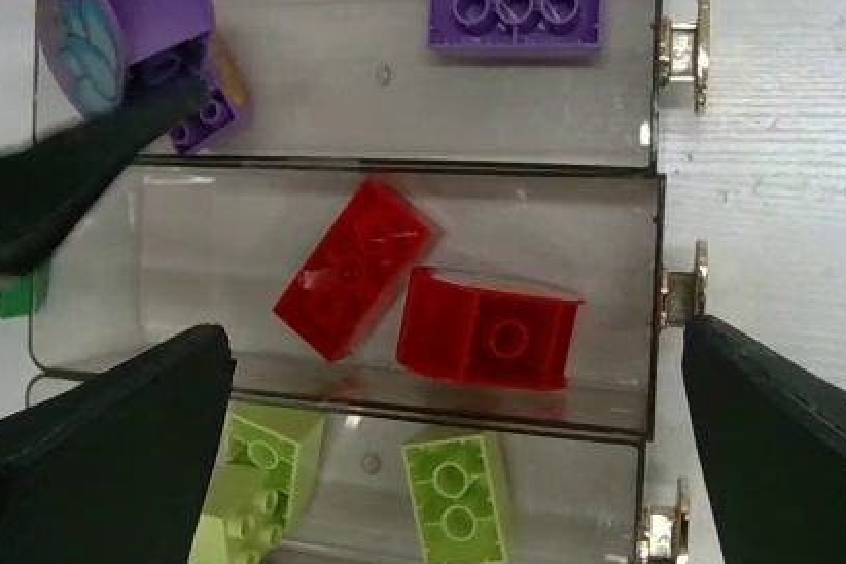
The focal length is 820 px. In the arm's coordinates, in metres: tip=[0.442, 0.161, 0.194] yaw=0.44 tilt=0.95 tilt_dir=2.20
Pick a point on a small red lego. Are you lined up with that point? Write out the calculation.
Small red lego: pixel (472, 328)
Where the gripper would land if it went straight down: (568, 308)
Error right in the picture: about -0.028 m
Error up in the picture: about -0.006 m
Picture right, in the arm's axes = (cos(yaw), sin(yaw)) = (cos(0.44), sin(0.44)) = (0.905, 0.426)
Picture up, in the arm's axes = (-sin(yaw), cos(yaw)) = (-0.426, 0.905)
Move = error right * picture right + error up * picture up = -0.028 * (0.905, 0.426) + (-0.006) * (-0.426, 0.905) = (-0.023, -0.017) m
Goal = tip + move = (0.442, 0.161) + (-0.023, -0.017) = (0.419, 0.144) m
Distance to move = sqrt((-0.023)^2 + (-0.017)^2) = 0.029 m
Lined up (within 0.02 m)? 0.029 >= 0.02, so no
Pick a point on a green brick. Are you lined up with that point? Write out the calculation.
Green brick: pixel (453, 468)
Where the gripper would land if it went straight down: (568, 308)
Error right in the picture: about -0.045 m
Error up in the picture: about -0.058 m
Picture right, in the arm's axes = (cos(yaw), sin(yaw)) = (cos(0.44), sin(0.44)) = (0.905, 0.426)
Picture up, in the arm's axes = (-sin(yaw), cos(yaw)) = (-0.426, 0.905)
Move = error right * picture right + error up * picture up = -0.045 * (0.905, 0.426) + (-0.058) * (-0.426, 0.905) = (-0.016, -0.072) m
Goal = tip + move = (0.442, 0.161) + (-0.016, -0.072) = (0.426, 0.089) m
Distance to move = sqrt((-0.016)^2 + (-0.072)^2) = 0.074 m
Lined up (within 0.02 m)? 0.074 >= 0.02, so no
